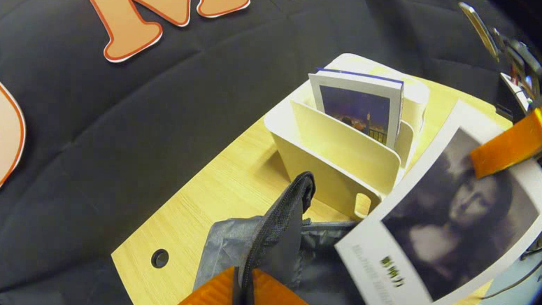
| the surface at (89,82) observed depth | 28.4cm |
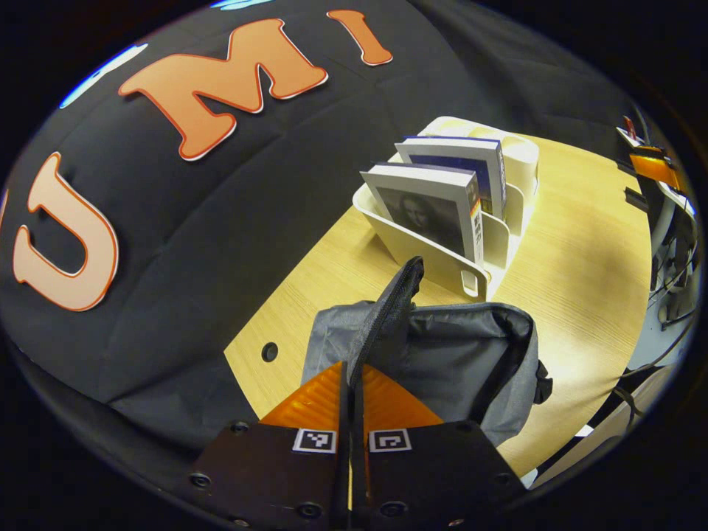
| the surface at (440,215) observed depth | 28.8cm |
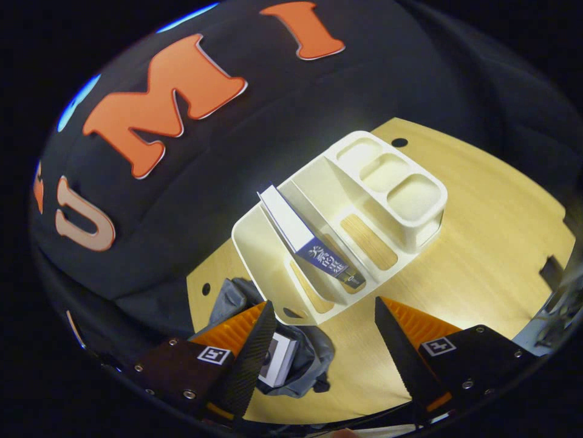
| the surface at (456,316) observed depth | 20.5cm |
